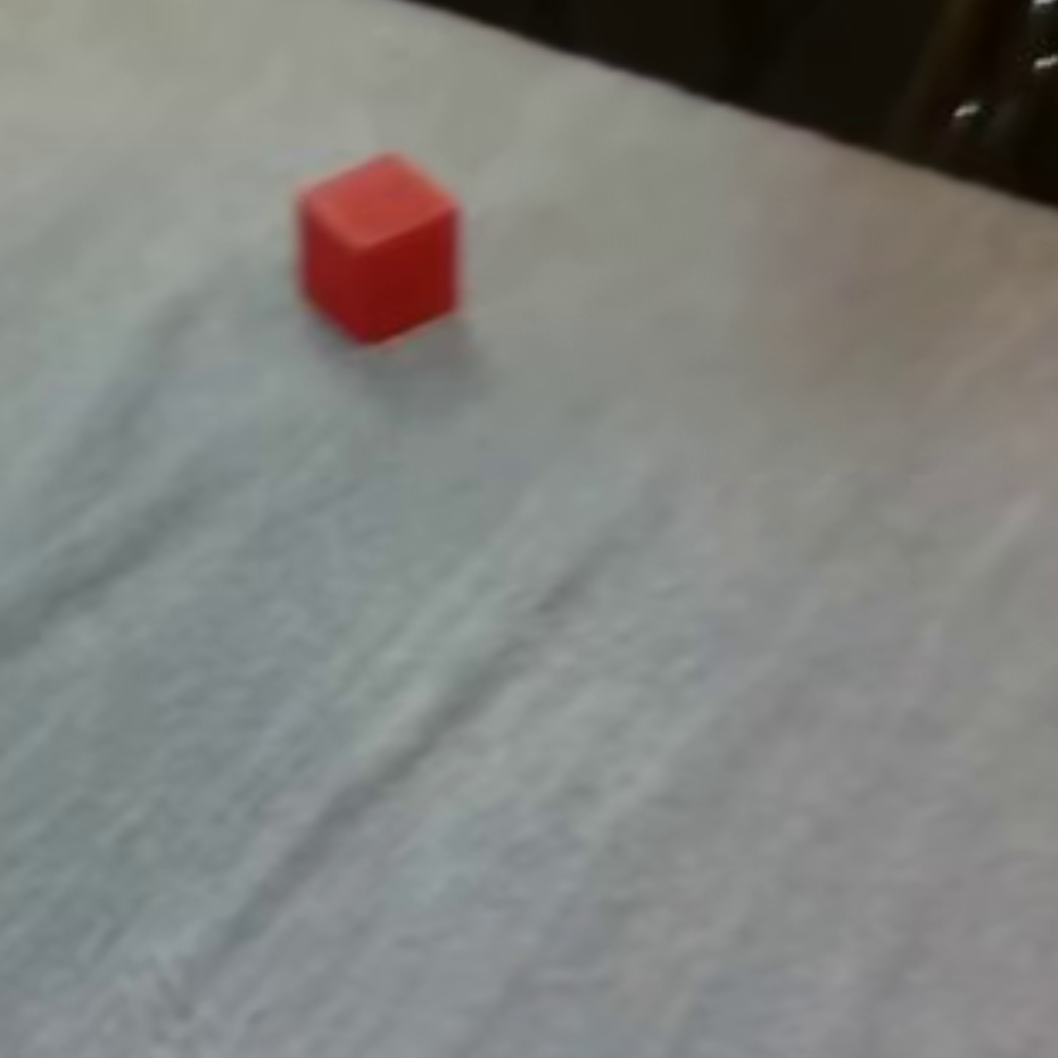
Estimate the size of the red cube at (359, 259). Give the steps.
Real size ~ 4.2 cm
Edge pixels: (303, 284), (459, 215)
Apparent size = sqrt((459 - 303)**2 + (284 - 215)**2) = 171 px
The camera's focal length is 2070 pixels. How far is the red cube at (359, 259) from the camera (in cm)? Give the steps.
Distance from the camera = focal length * real size / apparent size = 2070 * 4.2 / 171 = 50.8 cm
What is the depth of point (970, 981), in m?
0.379
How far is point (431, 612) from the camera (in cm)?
44.5
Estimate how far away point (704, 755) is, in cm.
41.8
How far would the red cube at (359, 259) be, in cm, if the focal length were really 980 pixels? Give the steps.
Distance from the camera = focal length * real size / apparent size = 980 * 4.2 / 171 = 24.1 cm
